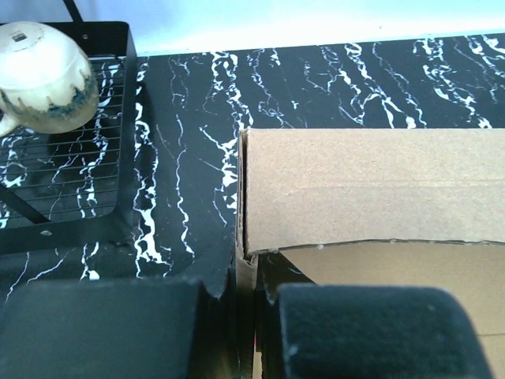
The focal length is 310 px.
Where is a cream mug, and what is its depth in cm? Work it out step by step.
Location: (48, 80)
Edge pixels: (49, 26), (49, 133)
Size in pixels = 133 - 26 = 107 px
Physical size ≈ 10.6 cm
Distance from the camera = focal length * physical size / size in pixels = 310 * 10.6 / 107 = 30.7 cm
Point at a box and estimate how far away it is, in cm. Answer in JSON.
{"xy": [398, 207], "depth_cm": 8.9}
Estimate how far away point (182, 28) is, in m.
0.47
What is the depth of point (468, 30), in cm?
54.2
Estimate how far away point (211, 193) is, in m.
0.34
